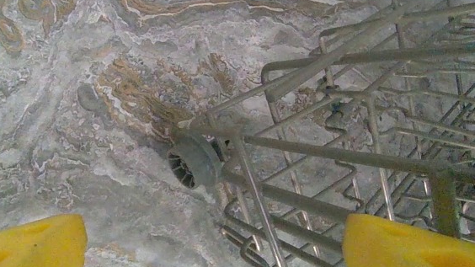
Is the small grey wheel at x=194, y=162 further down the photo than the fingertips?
No

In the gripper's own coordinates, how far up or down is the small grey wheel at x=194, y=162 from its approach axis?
Down 29 mm

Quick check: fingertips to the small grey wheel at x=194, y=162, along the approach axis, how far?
77 mm

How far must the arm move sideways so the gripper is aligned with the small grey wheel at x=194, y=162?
Left 10 mm

